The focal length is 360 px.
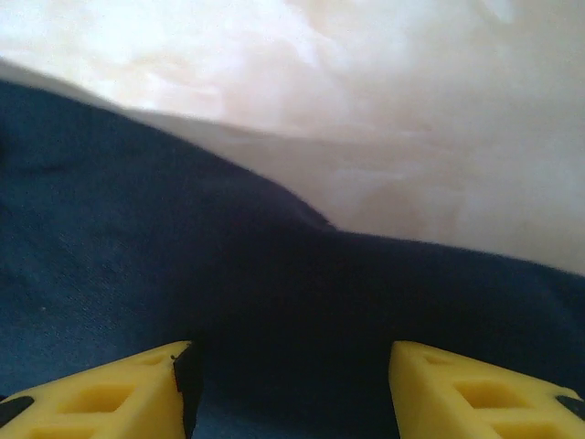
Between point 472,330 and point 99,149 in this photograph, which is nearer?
point 472,330

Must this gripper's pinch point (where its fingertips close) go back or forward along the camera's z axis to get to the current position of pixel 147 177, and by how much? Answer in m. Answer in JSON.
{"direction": "forward", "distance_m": 0.019}

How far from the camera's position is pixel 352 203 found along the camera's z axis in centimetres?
10.7

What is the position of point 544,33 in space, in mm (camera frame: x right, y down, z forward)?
(67, -50, 95)

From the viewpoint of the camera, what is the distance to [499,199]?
0.098m

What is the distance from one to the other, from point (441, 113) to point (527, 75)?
0.024 m

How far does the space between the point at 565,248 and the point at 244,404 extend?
3.89 inches

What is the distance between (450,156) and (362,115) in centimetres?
2.8

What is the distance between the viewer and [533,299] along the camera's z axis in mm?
92

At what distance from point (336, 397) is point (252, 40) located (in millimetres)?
109

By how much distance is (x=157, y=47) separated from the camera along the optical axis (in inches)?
4.68

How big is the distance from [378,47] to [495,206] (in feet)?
0.184

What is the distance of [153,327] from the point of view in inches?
4.26

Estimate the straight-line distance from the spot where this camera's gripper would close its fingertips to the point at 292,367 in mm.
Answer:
10

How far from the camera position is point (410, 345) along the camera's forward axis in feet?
0.283

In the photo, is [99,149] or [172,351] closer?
[172,351]

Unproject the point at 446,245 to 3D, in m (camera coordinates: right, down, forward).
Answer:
(0.043, 0.006, 0.100)

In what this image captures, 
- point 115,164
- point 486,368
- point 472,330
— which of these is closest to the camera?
point 486,368

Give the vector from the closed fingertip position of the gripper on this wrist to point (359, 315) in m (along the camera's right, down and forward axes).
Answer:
(0.018, -0.010, 0.006)

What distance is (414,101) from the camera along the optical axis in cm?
10.2

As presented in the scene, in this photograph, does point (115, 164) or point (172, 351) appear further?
point (115, 164)

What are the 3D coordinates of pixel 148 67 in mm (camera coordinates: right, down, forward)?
(-48, -52, 120)

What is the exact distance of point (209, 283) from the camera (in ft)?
0.347

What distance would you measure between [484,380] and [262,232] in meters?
0.064

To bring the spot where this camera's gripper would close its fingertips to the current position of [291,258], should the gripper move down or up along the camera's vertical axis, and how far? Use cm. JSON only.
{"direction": "up", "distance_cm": 2.5}

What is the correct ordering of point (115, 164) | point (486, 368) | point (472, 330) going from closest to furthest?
point (486, 368) < point (472, 330) < point (115, 164)

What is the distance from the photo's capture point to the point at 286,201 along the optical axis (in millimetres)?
107
